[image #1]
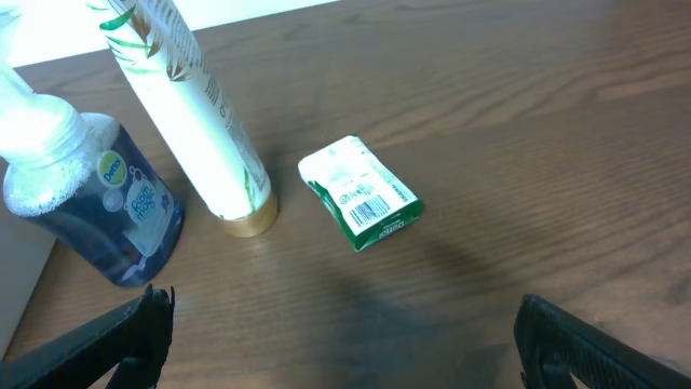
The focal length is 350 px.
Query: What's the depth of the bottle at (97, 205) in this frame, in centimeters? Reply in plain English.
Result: In this image, the depth of the bottle at (97, 205) is roughly 20.7 centimetres.
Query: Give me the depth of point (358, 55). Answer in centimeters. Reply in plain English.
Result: The distance from the camera to point (358, 55) is 42.5 centimetres.
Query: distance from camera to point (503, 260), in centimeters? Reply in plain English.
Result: The distance between the camera and point (503, 260) comes out to 22.8 centimetres.
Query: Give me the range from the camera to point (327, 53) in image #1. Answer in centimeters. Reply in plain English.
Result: Point (327, 53) in image #1 has a depth from the camera of 44.0 centimetres.
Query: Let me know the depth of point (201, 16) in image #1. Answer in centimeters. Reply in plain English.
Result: Along the camera's viewing axis, point (201, 16) in image #1 is 54.2 centimetres out.
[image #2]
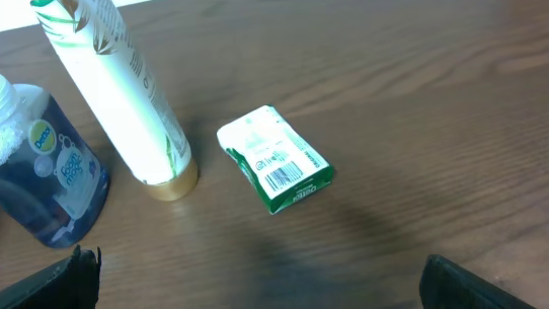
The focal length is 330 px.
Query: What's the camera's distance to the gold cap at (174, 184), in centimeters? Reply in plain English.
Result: The gold cap at (174, 184) lies at roughly 25.1 centimetres from the camera.
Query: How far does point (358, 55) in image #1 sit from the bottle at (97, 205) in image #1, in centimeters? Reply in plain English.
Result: As the crow flies, the bottle at (97, 205) in image #1 to point (358, 55) in image #1 is 32.5 centimetres.
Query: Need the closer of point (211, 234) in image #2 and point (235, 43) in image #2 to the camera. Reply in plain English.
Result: The nearer to the camera, of point (211, 234) in image #2 and point (235, 43) in image #2, is point (211, 234) in image #2.
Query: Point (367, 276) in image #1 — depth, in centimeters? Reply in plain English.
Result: Point (367, 276) in image #1 sits 23.4 centimetres from the camera.
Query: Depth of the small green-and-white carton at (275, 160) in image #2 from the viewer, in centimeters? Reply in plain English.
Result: The small green-and-white carton at (275, 160) in image #2 has a depth from the camera of 24.3 centimetres.
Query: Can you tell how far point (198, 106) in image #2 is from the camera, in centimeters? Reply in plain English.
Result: The distance between the lens and point (198, 106) in image #2 is 34.0 centimetres.
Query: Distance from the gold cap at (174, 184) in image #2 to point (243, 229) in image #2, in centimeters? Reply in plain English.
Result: Point (243, 229) in image #2 and the gold cap at (174, 184) in image #2 sit about 6.4 centimetres from each other.
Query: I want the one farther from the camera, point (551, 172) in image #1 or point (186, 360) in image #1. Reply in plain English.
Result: Comparing point (186, 360) in image #1 and point (551, 172) in image #1, the more distant object is point (551, 172) in image #1.
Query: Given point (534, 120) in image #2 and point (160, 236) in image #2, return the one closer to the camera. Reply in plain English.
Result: Of the two, point (534, 120) in image #2 and point (160, 236) in image #2, the one nearest the camera is point (160, 236) in image #2.
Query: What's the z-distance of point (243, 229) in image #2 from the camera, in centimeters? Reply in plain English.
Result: Point (243, 229) in image #2 lies at roughly 24.1 centimetres from the camera.
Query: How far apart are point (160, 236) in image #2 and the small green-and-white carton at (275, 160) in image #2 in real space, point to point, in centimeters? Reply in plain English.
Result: Point (160, 236) in image #2 and the small green-and-white carton at (275, 160) in image #2 are 10.4 centimetres apart.
